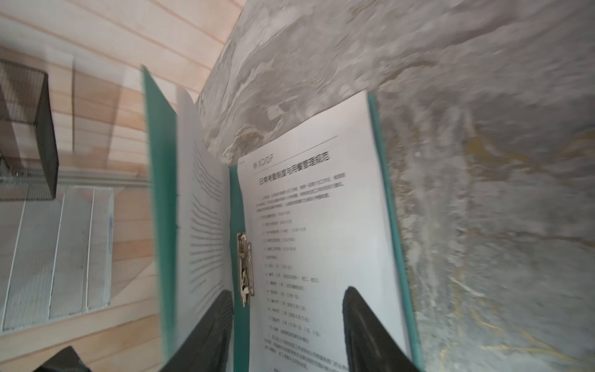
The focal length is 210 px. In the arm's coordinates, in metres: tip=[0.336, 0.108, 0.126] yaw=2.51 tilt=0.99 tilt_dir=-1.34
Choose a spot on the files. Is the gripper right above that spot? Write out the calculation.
Files: at (315, 232)
Where the gripper would land: (385, 258)
Offset right in the picture ≈ -0.070 m
Offset up in the picture ≈ 0.014 m
Picture right, in the arm's axes = (cos(yaw), sin(yaw)) = (cos(2.51), sin(2.51)) = (-0.807, 0.590)
Picture up, in the arm's axes = (-sin(yaw), cos(yaw)) = (-0.590, -0.807)
Move = offset right * picture right + offset up * picture up = -0.070 * (-0.807, 0.590) + 0.014 * (-0.590, -0.807) = (0.048, -0.053) m
New position = tip + move = (0.336, 0.108) + (0.048, -0.053) = (0.384, 0.055) m
Length of the move = sqrt(0.048^2 + (-0.053)^2) = 0.072 m
Lined up (within 0.02 m)? 0.072 >= 0.02, so no
